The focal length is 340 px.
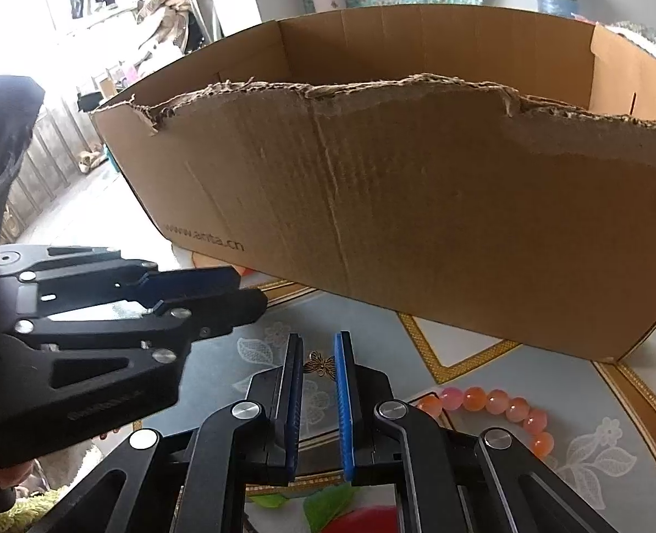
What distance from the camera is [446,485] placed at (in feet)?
0.17

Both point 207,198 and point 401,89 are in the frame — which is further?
point 207,198

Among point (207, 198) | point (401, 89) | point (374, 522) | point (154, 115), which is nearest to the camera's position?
point (401, 89)

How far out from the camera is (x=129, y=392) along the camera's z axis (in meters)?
0.08

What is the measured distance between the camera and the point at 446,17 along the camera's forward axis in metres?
0.20

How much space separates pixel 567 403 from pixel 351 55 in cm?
30.7

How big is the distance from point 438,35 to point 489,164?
21.9cm

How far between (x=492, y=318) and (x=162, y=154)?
168 mm

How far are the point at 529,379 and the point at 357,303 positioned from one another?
89mm

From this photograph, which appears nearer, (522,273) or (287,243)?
(522,273)

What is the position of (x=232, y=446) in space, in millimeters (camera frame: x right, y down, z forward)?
(-20, 39, 63)

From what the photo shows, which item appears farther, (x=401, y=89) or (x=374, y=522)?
(x=374, y=522)

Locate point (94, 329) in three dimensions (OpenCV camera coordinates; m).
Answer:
(-0.076, 0.021, 0.090)

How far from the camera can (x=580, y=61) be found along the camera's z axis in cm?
17.0

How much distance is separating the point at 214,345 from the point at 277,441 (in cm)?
10.4

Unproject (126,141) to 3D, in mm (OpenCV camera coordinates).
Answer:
(-109, -68, 152)

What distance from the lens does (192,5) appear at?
54.71 inches

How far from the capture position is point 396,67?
25.8cm

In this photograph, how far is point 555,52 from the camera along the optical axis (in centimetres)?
17.8

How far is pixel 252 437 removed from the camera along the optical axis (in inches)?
2.80

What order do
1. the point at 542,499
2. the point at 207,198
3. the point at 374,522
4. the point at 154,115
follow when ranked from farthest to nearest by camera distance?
the point at 207,198 > the point at 154,115 > the point at 374,522 > the point at 542,499

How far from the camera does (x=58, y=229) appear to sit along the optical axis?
1371 millimetres

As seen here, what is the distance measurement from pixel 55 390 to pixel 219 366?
0.305ft
